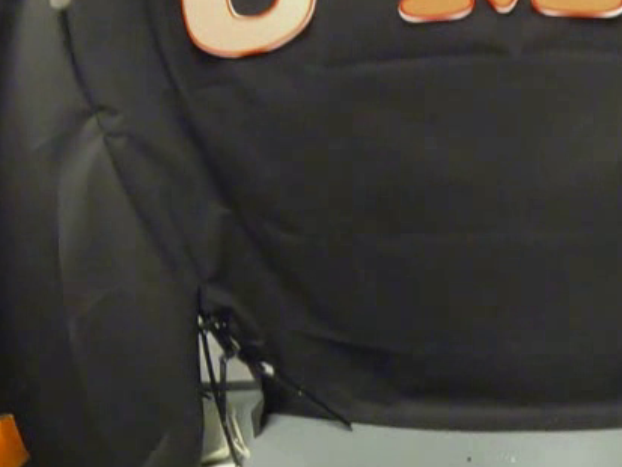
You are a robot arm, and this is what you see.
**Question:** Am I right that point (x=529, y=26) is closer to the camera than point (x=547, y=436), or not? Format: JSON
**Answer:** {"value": true}

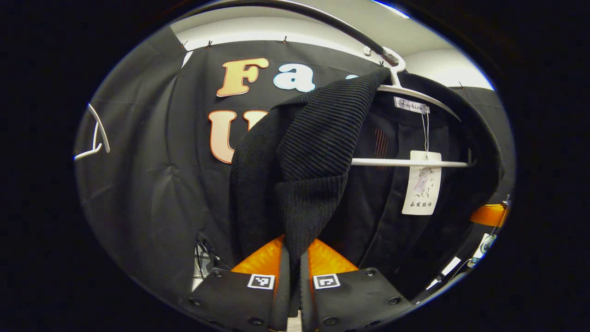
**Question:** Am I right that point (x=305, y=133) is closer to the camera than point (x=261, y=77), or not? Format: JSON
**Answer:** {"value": true}

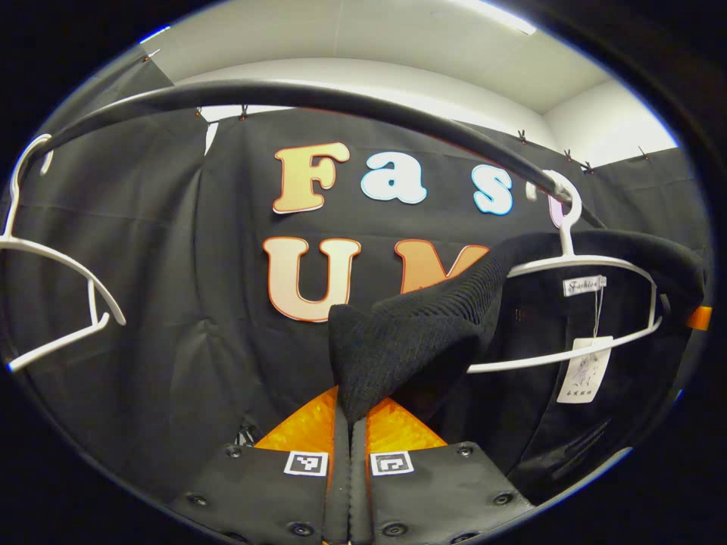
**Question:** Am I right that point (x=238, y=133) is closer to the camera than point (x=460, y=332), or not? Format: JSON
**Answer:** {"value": false}

